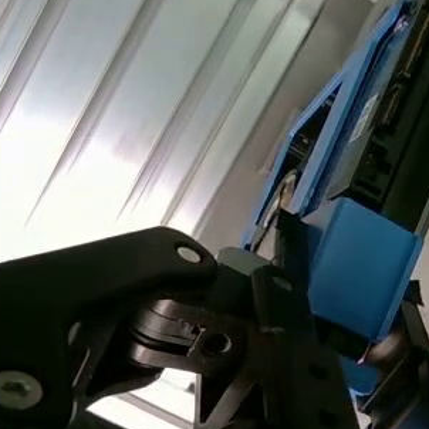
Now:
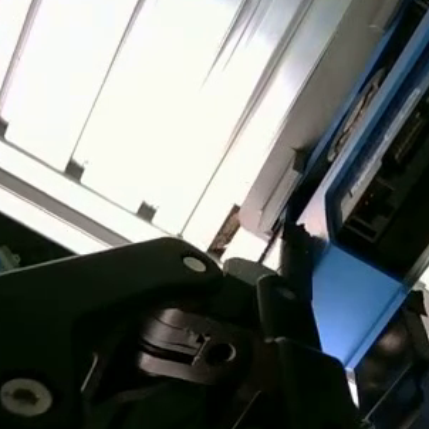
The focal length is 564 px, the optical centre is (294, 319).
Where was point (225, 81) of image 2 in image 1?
[143, 206]
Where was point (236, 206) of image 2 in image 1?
hidden
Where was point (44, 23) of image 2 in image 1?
out of view
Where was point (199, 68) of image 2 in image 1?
[121, 197]
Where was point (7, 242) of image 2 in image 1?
out of view
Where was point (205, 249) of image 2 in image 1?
hidden
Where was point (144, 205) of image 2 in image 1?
hidden
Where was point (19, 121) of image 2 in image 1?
out of view
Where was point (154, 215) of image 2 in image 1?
hidden
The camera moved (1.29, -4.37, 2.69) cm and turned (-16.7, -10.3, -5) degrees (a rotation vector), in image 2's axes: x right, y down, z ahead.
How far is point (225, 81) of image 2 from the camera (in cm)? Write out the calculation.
In image 1: (143, 206)
Lens distortion: small
With the camera's turn undone = (143, 206) rotated by (16.7, 10.3, 5) degrees = (256, 16)
Disparity in y = 16 - 81 = -65 px
Pixels from centre = 16 - 319 = -303 px
Depth = (focal length · move down - pixels from centre · move ahead) / disparity = (564 · (-4.37) - (-303) · 2.69) / (-65) = (-2464.68 - (-815.07)) / (-65) = -1649.61 / (-65) = 25.4 cm
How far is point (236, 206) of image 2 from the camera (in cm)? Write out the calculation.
In image 1: hidden, so can't triangulate
Depth by eye ≈ 28.7 cm
